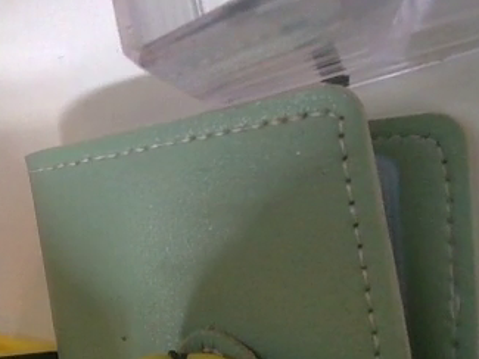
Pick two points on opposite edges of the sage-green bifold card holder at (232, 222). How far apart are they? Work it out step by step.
True size ≈ 6.8 cm
Edge pixels: (59, 346), (474, 297)
Apparent size = √((474 - 59)² + (346 - 297)²) = 418 px
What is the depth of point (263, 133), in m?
0.074
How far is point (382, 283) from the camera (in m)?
0.070
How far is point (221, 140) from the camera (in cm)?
7.7
